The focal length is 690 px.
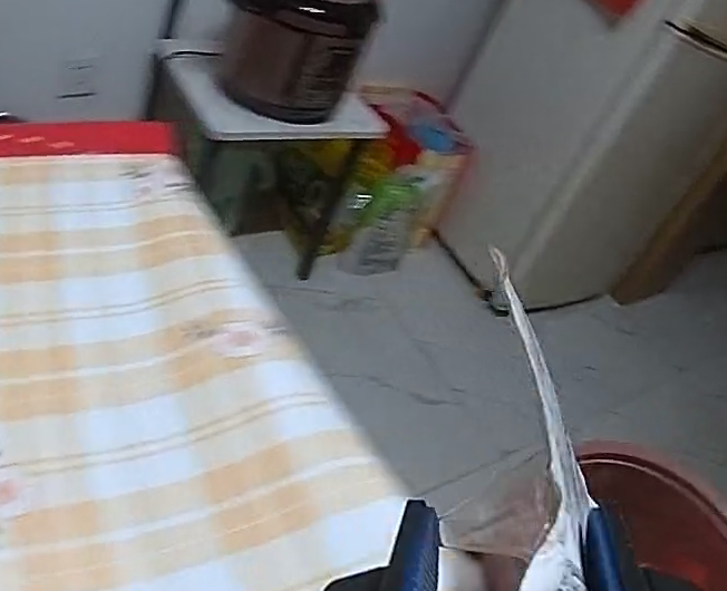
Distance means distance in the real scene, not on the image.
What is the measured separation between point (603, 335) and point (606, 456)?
4.768 feet

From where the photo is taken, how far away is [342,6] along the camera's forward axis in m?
1.131

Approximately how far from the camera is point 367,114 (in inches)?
55.37

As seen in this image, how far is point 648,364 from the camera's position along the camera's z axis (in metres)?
1.857

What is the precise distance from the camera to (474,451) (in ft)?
4.642

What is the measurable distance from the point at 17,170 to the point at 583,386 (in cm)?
149.8

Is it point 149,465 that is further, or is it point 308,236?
point 308,236

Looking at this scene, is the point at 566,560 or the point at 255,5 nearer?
the point at 566,560

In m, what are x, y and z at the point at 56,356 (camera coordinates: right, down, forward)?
(-0.183, 0.031, 0.377)

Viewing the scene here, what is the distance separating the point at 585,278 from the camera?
6.077 ft

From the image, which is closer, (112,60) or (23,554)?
(23,554)

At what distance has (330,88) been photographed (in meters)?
1.231

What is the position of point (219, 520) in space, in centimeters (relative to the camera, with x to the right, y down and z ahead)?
(-7.6, 10.9, 32.8)

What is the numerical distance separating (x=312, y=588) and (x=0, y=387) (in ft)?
0.679

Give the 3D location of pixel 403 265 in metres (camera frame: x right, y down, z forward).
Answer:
(0.103, -0.078, 1.804)

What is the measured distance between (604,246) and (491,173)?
37.7cm

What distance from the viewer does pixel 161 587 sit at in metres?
0.299

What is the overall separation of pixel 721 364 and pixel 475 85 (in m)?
1.200

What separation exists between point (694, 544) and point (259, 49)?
1031 millimetres

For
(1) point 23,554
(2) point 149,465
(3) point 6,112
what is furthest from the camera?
(3) point 6,112

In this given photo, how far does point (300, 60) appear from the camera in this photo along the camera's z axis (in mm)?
1159

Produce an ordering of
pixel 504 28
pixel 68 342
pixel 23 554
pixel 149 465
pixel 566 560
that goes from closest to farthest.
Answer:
1. pixel 566 560
2. pixel 23 554
3. pixel 149 465
4. pixel 68 342
5. pixel 504 28

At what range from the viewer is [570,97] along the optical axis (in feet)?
4.843
